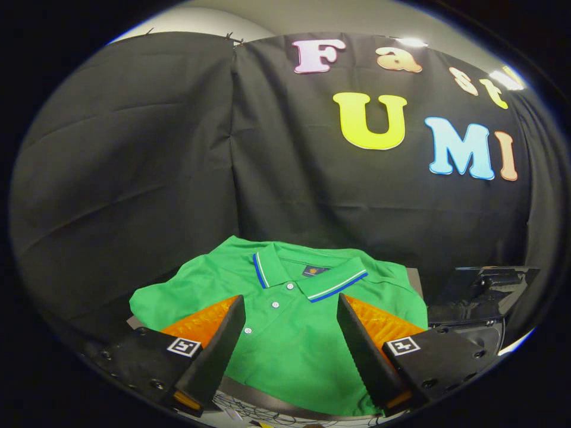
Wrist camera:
Given the black cloth wall seen at 147,178 and the green polo shirt seen at 289,324, the farther one from the lens is the black cloth wall.
The camera sees the point at 239,88 at a depth of 73.2 cm.
The real-world distance between the point at 360,205 and the green polo shirt seen at 289,324 is approximately 72.8 cm.
Measured in 3D, the distance from the point at 404,207 to the black cloth wall seen at 147,178 is 103.9 cm.
The distance from the camera to the point at 393,310 comes out to 18.9 cm.
The depth of the point at 193,252 exceeds that of the point at 190,291 by 57.5 cm.
